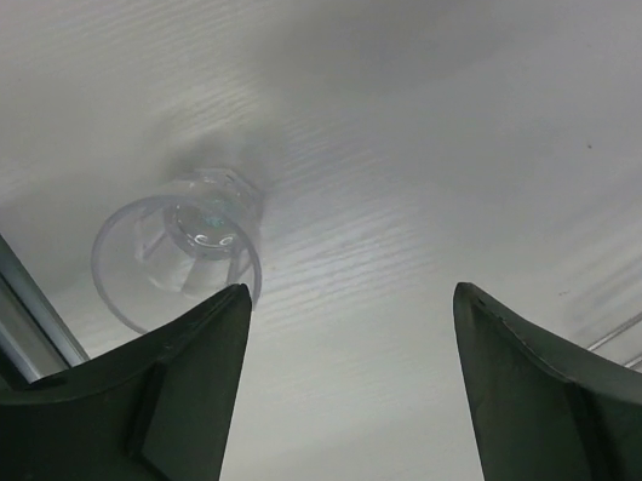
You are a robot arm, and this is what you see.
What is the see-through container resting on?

The clear cup is resting on a pale, whitish surface.

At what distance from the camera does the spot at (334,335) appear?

28.2 centimeters

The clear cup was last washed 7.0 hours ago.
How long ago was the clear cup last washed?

7.0 hours ago.

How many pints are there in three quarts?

There are six pints in three quarts.

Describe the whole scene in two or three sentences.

A clear, see-through cup stands on a pale whitish surface, seen from above at an angle. Two dark gripper fingers reach in from the bottom of the view. A metallic bar shows at the left edge, and thin light-coloured rods or lines show at the lower right.

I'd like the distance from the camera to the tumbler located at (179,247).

26.1 centimeters

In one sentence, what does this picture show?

It shows a transparent cup on a pale surface, viewed from just behind a gripper's two dark fingers.

